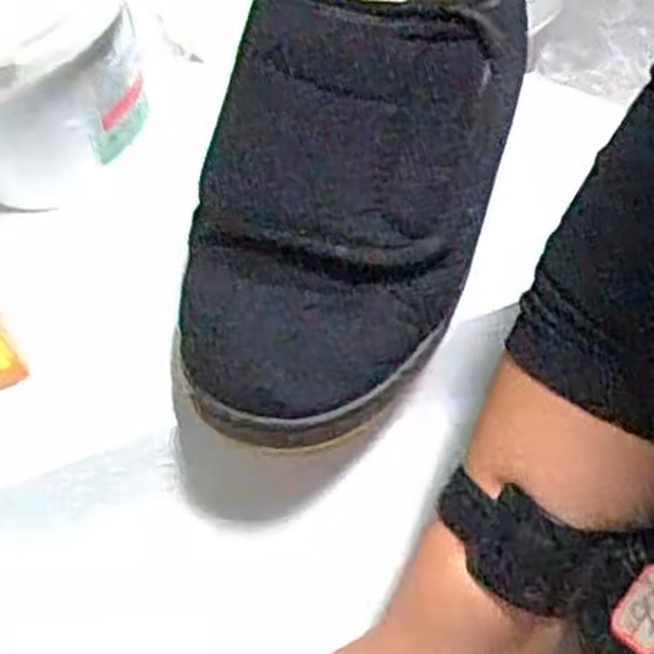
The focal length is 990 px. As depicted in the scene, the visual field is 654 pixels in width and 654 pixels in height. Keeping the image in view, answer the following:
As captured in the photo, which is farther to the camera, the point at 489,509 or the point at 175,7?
the point at 175,7

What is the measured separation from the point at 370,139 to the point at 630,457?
6.30 inches

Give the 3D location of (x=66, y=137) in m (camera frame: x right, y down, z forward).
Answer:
(-0.126, -0.093, 0.487)

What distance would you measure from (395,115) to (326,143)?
30mm

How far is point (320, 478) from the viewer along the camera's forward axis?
0.478m

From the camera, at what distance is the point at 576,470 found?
0.343 m

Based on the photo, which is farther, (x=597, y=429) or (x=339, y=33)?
(x=339, y=33)

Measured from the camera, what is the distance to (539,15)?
1058mm

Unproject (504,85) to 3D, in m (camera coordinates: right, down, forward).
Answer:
(0.074, -0.101, 0.401)

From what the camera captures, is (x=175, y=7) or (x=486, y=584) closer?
(x=486, y=584)

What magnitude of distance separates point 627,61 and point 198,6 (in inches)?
32.44

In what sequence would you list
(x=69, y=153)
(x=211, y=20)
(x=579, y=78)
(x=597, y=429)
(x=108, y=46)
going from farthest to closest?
1. (x=579, y=78)
2. (x=211, y=20)
3. (x=69, y=153)
4. (x=108, y=46)
5. (x=597, y=429)

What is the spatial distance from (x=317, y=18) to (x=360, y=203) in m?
0.077

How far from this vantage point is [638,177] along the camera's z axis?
363mm

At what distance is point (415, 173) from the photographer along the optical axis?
398 mm

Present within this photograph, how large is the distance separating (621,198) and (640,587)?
141mm

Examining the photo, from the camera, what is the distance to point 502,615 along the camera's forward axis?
36.6 cm

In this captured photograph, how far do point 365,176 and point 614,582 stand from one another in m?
0.181

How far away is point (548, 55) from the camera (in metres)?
1.614

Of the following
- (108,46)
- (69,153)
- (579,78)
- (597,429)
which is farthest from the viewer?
(579,78)

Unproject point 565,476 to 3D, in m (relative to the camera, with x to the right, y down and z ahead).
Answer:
(0.084, 0.052, 0.344)

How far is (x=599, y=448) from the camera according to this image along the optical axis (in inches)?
13.36

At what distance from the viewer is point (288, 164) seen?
1.292 feet
